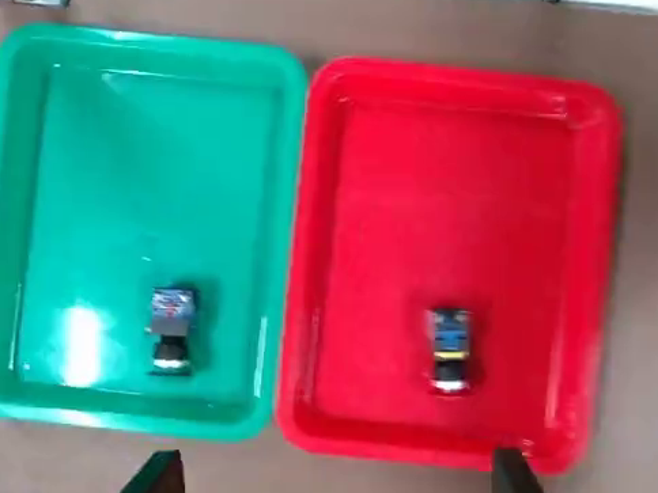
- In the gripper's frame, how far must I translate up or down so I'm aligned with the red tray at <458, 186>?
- Move 8.9 cm up.
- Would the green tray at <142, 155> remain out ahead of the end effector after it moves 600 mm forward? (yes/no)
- no
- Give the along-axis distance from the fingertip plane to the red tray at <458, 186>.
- 32.2 cm forward.
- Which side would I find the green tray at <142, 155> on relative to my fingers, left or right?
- Confirmed: left.
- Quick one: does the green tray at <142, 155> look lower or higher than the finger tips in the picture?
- The green tray at <142, 155> is higher in the picture.
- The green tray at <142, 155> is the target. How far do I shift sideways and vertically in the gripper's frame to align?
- Shift 19.6 cm left and 11.7 cm up.
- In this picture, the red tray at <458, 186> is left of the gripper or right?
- Should be right.
